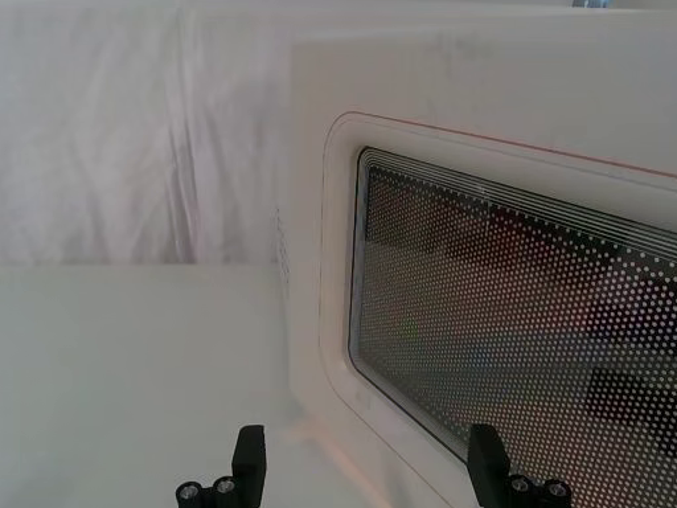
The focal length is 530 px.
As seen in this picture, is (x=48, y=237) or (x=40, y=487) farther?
(x=48, y=237)

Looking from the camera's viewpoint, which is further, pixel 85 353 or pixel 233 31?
pixel 233 31

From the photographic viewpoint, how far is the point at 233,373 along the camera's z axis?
1.386ft

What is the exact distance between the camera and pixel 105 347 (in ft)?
1.477

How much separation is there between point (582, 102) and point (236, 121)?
1.741 feet

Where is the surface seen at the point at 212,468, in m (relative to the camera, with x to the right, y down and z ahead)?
(-0.080, 0.136, 0.327)

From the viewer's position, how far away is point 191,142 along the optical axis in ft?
2.092

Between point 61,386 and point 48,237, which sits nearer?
point 61,386

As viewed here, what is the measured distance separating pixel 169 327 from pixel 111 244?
240 mm

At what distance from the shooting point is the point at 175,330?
1.576 ft

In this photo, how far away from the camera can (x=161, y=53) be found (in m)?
0.602

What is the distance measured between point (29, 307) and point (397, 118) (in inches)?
17.51

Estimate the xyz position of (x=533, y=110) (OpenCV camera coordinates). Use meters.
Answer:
(0.063, -0.046, 0.170)

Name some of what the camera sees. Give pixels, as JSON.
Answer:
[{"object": "window", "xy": [545, 330]}]

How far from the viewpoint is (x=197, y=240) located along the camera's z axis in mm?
679

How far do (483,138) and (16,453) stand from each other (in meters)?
0.343

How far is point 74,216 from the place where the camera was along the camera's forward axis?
0.650 meters

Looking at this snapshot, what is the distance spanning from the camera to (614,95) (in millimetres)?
148
